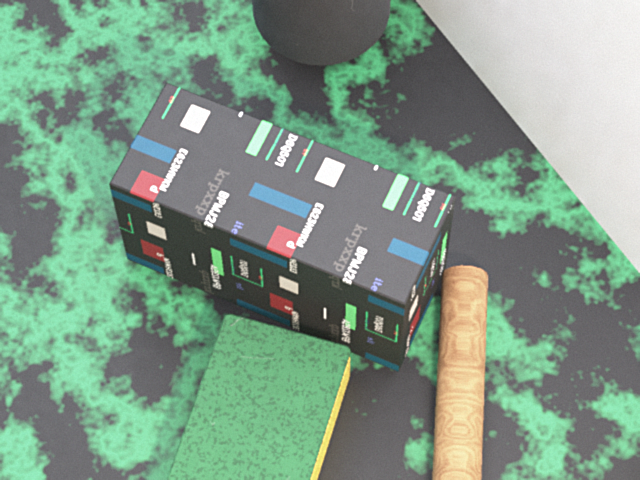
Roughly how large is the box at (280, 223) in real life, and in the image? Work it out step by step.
Real size ≈ 18.1 cm
Opposite edges: (124, 158), (436, 288)
Size in pixels = √((436 - 124)² + (288 - 158)²) = 338 px
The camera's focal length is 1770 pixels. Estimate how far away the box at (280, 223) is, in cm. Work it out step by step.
Distance from the camera = focal length · real size / size in pixels = 1770 · 18.1 / 338 = 94.8 cm
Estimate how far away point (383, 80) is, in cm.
102.7
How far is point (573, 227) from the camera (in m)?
0.985
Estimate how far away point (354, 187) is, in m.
0.893
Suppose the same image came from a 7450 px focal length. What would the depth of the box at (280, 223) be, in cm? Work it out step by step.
Distance from the camera = focal length · real size / size in pixels = 7450 · 18.1 / 338 = 398.9 cm
